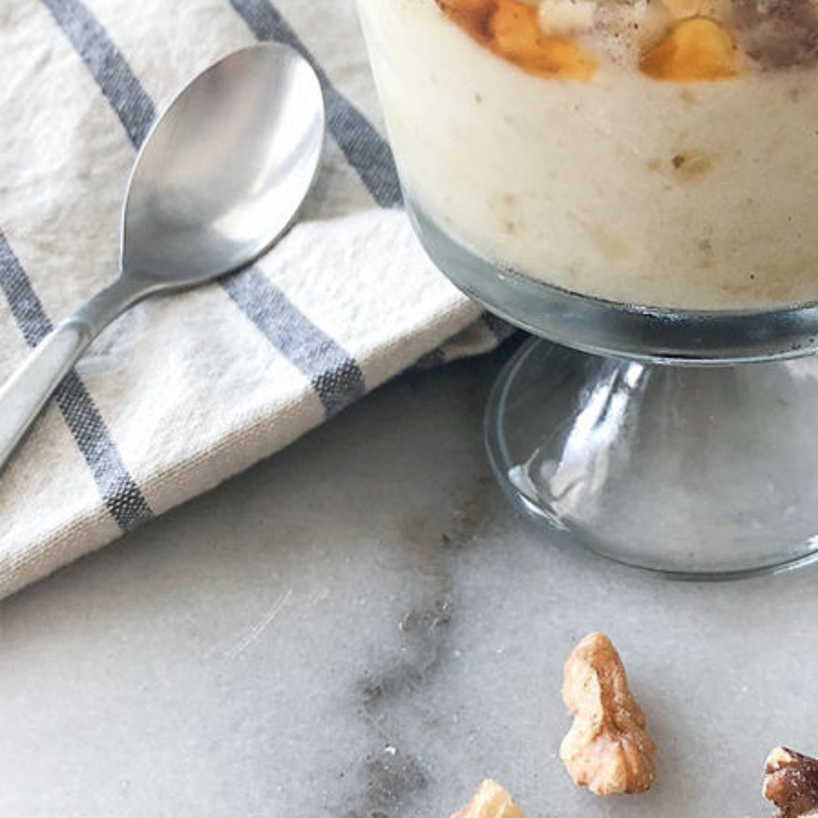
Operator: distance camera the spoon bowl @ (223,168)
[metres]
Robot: 0.427 m
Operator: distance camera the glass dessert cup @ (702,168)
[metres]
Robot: 0.317 m
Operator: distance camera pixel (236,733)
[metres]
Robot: 0.339 m
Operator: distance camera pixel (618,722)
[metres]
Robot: 0.335 m
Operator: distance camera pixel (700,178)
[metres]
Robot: 0.318 m
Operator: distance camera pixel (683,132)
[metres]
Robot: 0.313 m
